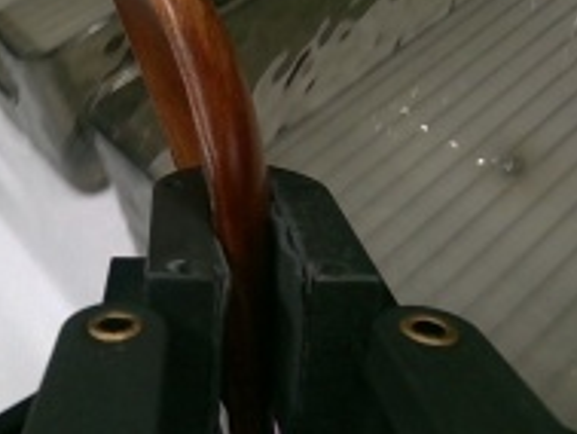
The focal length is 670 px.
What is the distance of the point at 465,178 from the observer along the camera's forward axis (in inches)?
10.45

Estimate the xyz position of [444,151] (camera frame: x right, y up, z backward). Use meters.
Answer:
(0.059, 0.026, -0.274)

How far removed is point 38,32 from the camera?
0.33 meters

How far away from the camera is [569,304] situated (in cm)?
23.5

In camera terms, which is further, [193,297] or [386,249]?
[386,249]

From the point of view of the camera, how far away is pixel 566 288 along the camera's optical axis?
23.9 cm

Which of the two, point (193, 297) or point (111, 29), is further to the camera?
point (111, 29)

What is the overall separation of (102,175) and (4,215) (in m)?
0.04

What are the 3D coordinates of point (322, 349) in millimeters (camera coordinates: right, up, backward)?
(3, -14, -73)

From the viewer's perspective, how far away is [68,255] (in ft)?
0.81

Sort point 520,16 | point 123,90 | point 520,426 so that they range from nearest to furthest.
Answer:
point 520,426
point 123,90
point 520,16

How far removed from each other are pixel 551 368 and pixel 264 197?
0.16m

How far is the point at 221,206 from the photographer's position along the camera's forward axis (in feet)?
0.28

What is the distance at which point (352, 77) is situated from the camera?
0.29 meters

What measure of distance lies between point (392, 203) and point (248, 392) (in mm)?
183

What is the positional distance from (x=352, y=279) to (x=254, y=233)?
19 mm

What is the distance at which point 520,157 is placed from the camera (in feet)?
0.89

